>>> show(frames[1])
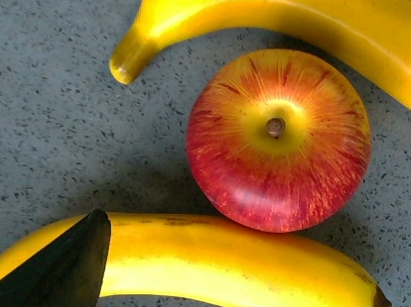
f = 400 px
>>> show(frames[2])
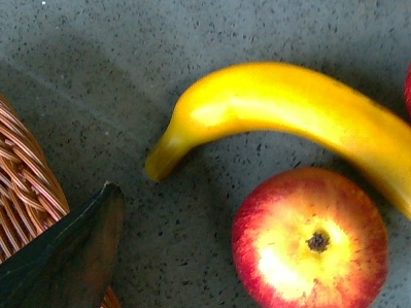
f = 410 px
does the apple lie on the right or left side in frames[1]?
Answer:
right
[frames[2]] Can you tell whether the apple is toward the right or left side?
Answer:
right
